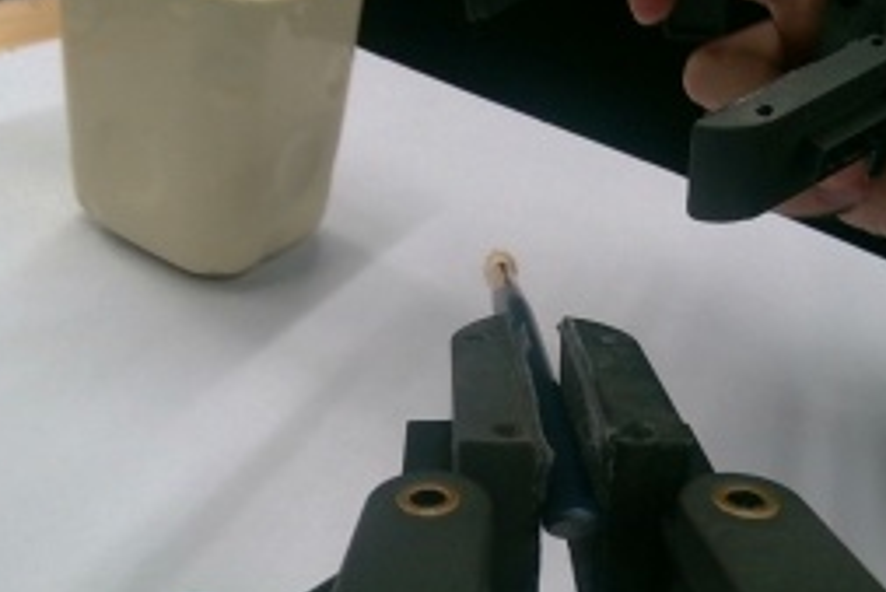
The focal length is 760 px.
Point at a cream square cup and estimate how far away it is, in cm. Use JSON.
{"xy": [208, 40], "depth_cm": 23.4}
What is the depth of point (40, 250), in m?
0.285
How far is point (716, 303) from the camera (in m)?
0.384
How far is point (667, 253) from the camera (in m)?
0.409
